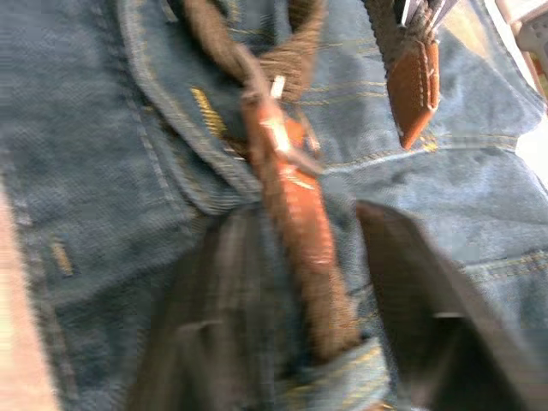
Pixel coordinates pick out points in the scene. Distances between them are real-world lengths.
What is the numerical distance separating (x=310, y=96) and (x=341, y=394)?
4.95 inches

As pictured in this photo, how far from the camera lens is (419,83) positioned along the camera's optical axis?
11.1 cm

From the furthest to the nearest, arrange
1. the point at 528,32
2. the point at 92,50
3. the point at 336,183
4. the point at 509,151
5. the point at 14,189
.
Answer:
the point at 528,32, the point at 509,151, the point at 336,183, the point at 92,50, the point at 14,189

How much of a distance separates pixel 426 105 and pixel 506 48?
408 millimetres

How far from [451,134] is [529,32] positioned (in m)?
0.368

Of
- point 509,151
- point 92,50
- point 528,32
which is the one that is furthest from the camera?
point 528,32

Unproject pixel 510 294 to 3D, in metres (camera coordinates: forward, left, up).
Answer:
(0.185, -0.132, -0.051)

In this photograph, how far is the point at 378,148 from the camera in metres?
0.165

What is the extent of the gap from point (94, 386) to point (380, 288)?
7.2 cm

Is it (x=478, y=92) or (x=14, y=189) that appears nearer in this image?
(x=14, y=189)

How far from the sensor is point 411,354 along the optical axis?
6.7cm

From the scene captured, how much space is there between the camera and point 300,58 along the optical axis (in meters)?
0.139

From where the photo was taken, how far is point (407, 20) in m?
0.116

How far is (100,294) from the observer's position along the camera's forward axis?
0.084m

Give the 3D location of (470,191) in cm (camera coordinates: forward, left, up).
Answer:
(19.6, -11.6, 0.7)

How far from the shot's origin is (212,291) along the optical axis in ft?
0.210

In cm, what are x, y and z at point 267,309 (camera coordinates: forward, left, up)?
(9.3, 0.2, -2.9)

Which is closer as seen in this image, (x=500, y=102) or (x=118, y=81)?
(x=118, y=81)

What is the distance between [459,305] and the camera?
0.060 meters

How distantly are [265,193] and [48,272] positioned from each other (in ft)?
0.189

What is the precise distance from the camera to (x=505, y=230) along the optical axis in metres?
0.197

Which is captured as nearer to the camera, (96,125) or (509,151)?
(96,125)
